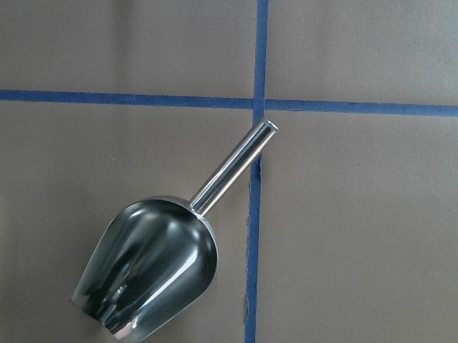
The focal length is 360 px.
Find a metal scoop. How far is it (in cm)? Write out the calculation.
Position in the image: (155, 268)
Edge pixels: (101, 323), (271, 122)
Apparent size = sqrt((271 - 101)^2 + (323 - 122)^2) = 263 px
True size: about 22.9 cm
Depth = focal length * true size / apparent size = 360 * 22.9 / 263 = 31.3 cm
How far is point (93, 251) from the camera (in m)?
0.348
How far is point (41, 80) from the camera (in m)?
0.348
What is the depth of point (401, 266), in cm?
35.1
